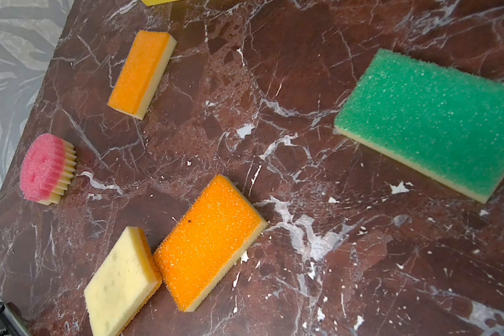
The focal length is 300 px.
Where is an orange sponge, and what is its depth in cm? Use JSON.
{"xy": [221, 225], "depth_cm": 29.0}
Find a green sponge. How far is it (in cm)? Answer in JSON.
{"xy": [455, 124], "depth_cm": 20.7}
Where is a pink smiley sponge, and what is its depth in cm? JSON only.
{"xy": [51, 157], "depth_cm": 47.0}
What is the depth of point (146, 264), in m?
0.31
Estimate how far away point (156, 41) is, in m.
0.42
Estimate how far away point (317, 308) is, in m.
0.24
